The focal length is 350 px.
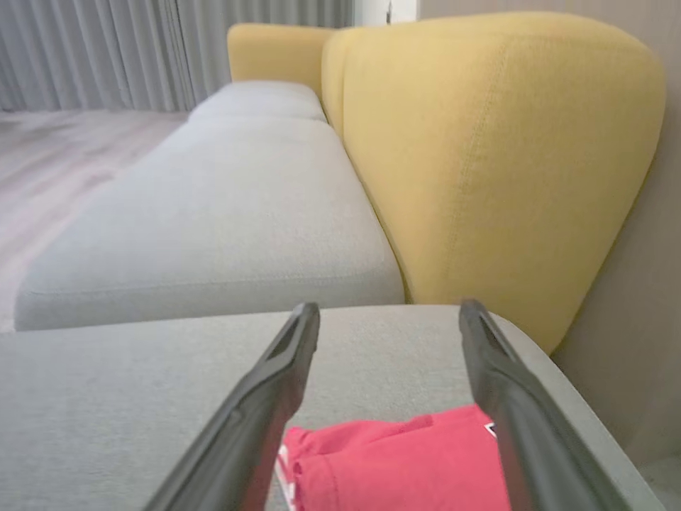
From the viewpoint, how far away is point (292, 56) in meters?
2.46

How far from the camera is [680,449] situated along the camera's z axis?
518mm

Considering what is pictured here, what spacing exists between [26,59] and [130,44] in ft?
2.79

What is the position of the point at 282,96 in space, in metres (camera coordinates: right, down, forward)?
(-0.277, -0.777, 1.820)

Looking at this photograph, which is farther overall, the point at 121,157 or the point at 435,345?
the point at 121,157

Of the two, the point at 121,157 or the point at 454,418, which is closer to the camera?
the point at 454,418

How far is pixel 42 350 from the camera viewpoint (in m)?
0.34

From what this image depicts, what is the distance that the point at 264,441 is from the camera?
7.1 centimetres

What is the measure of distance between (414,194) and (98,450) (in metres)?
0.49

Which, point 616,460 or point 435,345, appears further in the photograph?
point 435,345

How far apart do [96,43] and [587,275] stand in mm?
3932

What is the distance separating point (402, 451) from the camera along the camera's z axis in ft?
0.70

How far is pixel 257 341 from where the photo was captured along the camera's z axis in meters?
0.36

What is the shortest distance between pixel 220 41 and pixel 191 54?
272 millimetres

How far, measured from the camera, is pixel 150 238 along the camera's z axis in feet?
1.84

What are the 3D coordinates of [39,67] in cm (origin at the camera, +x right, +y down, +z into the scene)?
(-247.1, -154.7, 316.3)

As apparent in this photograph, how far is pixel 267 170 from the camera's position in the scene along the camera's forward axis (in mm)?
809

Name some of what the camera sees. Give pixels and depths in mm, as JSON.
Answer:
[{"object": "folded garment", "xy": [399, 460], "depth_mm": 203}]
